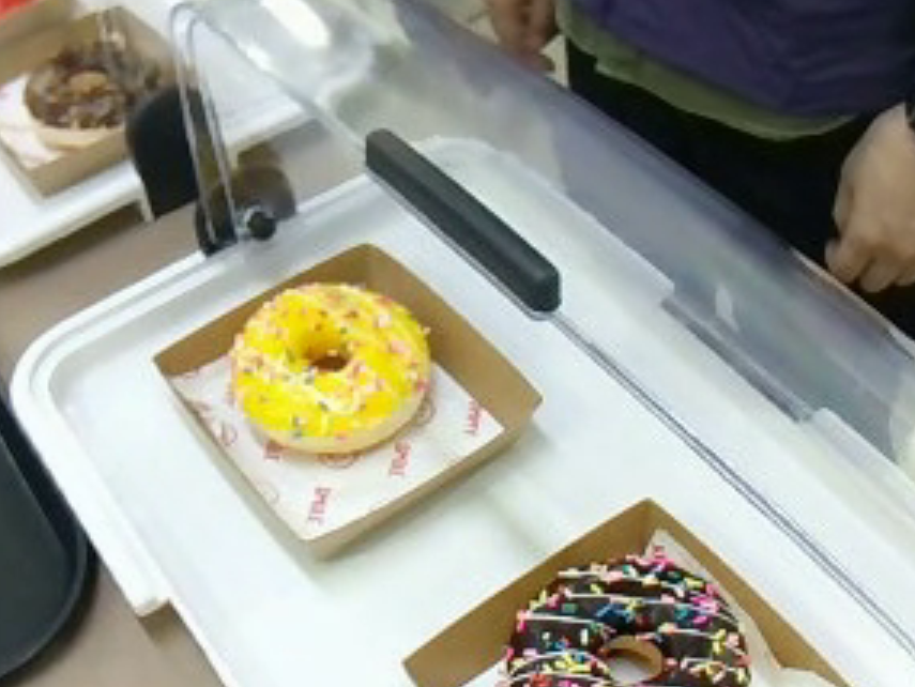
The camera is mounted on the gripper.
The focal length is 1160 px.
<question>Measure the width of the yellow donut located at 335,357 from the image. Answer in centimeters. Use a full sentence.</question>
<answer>The physical width of the yellow donut located at 335,357 comes out to 9.2 centimetres.</answer>
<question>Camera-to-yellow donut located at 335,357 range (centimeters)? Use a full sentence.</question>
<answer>From the viewpoint of this photo, the yellow donut located at 335,357 is 55.2 centimetres away.</answer>
